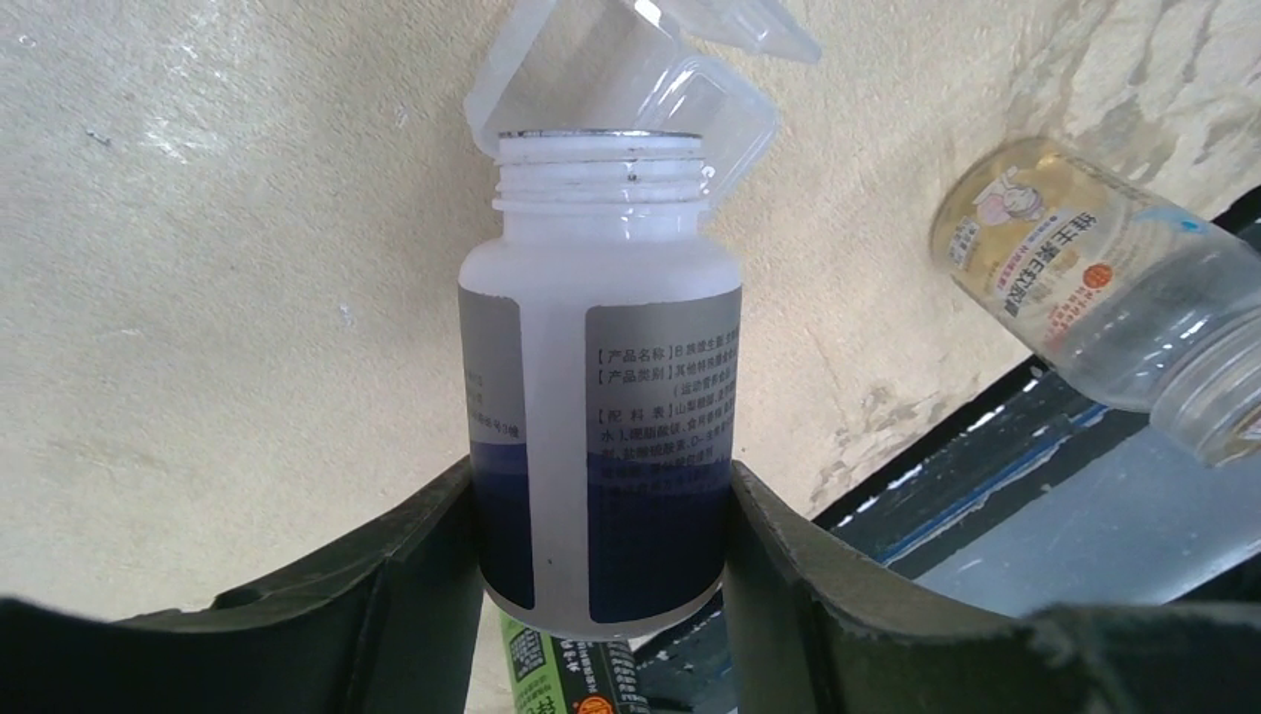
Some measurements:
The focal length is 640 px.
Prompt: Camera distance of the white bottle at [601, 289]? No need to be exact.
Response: about 94 mm

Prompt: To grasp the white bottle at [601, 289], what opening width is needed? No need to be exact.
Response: about 45 mm

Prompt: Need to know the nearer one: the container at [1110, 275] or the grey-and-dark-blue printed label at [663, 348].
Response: the grey-and-dark-blue printed label

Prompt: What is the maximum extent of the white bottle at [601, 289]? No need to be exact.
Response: about 84 mm

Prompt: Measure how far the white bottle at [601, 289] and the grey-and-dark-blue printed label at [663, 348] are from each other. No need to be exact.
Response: about 13 mm

